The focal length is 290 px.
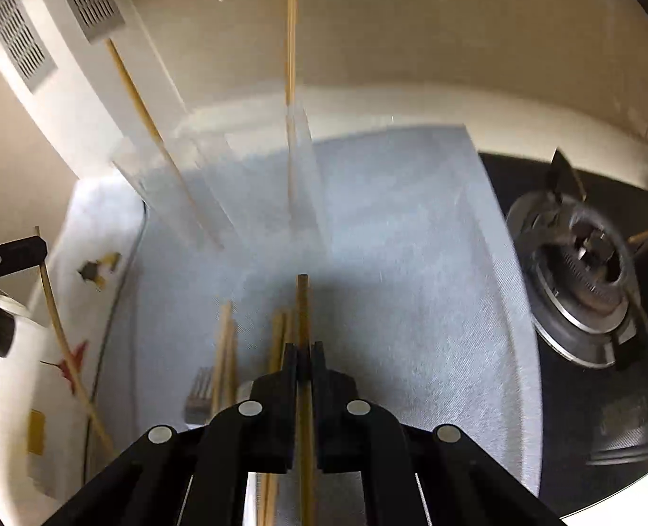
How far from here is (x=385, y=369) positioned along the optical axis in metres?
0.200

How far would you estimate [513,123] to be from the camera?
32.8cm

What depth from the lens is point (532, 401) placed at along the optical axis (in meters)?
0.134

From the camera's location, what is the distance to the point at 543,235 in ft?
0.687

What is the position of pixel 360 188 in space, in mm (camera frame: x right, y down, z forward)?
(39, -78, 298)

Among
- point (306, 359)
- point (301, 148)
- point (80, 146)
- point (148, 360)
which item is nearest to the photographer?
point (306, 359)

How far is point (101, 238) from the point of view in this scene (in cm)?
32.1

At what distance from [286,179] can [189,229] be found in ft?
0.357

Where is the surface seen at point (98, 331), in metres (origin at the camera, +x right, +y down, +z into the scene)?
(-0.260, 0.076, 0.257)

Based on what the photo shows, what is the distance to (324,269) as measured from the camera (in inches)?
10.25

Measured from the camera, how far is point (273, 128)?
14.3 cm

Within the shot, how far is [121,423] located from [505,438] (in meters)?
0.322

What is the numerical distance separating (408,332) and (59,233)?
1.562ft

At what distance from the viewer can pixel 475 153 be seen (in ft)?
0.919

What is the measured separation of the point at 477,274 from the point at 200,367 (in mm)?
239

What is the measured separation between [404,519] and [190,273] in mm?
295

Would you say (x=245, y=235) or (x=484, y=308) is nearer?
(x=484, y=308)

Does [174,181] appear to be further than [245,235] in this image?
No

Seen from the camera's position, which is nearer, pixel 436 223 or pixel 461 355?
pixel 461 355

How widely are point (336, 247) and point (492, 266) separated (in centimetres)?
13.9

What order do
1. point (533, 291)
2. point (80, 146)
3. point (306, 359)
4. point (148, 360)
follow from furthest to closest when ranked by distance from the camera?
point (80, 146) > point (148, 360) > point (533, 291) > point (306, 359)

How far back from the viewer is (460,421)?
0.159m

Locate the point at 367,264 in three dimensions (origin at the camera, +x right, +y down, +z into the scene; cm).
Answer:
(3.8, 0.1, 25.1)
